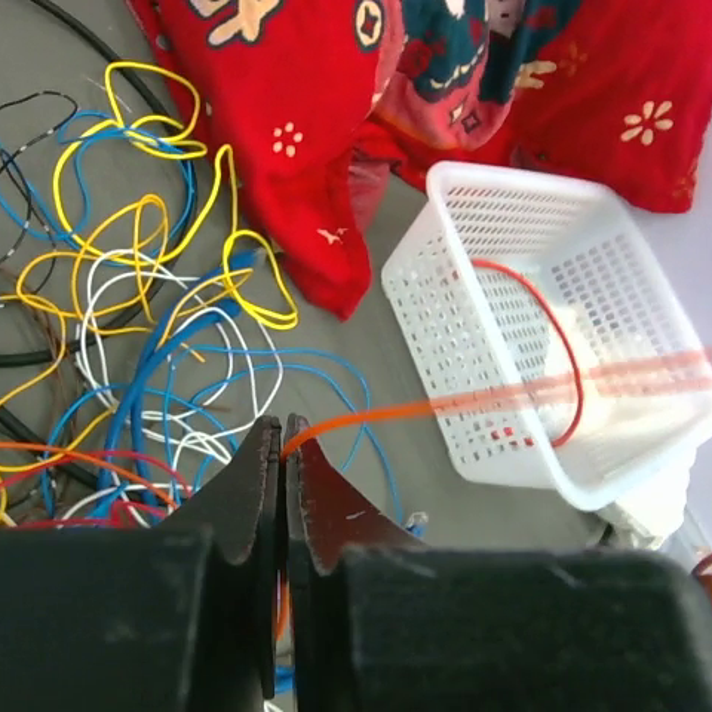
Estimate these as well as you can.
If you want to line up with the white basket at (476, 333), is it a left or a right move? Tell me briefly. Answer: The white basket at (476, 333) lies to the gripper's right.
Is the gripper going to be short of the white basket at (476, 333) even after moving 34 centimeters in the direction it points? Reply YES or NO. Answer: NO.
